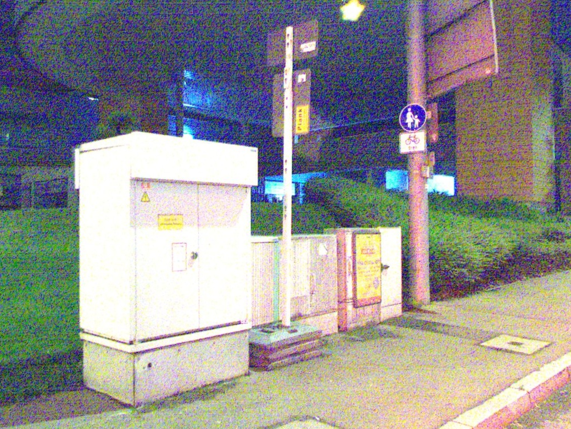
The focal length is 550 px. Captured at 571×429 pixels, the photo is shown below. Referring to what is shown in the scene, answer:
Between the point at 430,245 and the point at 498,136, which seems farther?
the point at 498,136

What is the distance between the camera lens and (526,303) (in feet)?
29.5

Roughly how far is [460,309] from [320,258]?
3029 millimetres

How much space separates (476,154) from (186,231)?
83.1ft

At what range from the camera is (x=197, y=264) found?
4.23 m

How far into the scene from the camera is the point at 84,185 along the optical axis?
13.6 feet

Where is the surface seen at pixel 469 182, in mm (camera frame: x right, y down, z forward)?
(8495, -1438, 27658)

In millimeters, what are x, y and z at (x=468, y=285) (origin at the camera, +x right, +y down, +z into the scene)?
(3229, 1228, 10591)

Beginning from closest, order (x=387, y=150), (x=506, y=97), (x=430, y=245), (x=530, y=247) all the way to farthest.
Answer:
(x=430, y=245)
(x=530, y=247)
(x=506, y=97)
(x=387, y=150)

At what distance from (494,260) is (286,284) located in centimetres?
711

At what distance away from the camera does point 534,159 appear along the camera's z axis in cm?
2602

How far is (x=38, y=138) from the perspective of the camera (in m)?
48.2

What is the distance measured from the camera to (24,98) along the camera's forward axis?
47249 millimetres

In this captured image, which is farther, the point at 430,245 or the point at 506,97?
the point at 506,97

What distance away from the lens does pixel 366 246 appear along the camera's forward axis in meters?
7.02

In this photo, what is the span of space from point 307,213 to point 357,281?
307 inches

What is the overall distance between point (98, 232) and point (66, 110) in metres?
51.4

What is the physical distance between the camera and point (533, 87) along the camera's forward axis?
26.0 meters

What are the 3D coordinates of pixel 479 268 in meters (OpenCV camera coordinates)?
(3.43, 0.94, 10.63)

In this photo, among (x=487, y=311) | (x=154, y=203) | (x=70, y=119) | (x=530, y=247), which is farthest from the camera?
(x=70, y=119)

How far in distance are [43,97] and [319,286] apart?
49501 mm

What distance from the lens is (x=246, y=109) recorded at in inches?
2033

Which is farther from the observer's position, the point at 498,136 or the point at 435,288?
the point at 498,136
